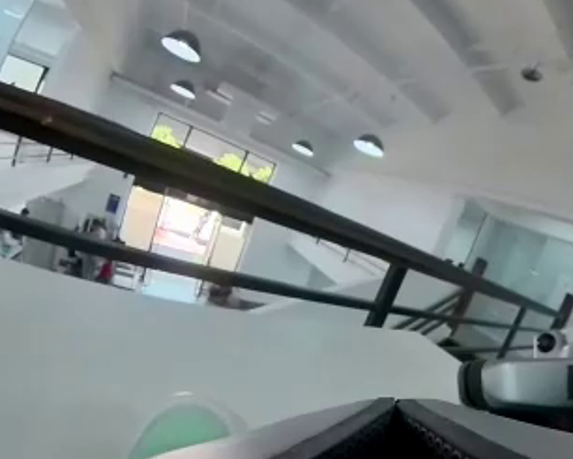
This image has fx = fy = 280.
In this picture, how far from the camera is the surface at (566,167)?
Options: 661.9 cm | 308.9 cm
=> 308.9 cm
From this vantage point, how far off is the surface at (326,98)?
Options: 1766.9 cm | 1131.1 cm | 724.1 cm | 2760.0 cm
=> 724.1 cm
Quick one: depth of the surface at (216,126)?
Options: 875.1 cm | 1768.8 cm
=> 875.1 cm
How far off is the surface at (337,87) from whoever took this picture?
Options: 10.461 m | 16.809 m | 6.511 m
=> 6.511 m
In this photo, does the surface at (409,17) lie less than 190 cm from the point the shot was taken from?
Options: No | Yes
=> No
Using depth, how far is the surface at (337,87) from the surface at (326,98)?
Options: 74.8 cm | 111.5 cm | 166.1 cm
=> 74.8 cm
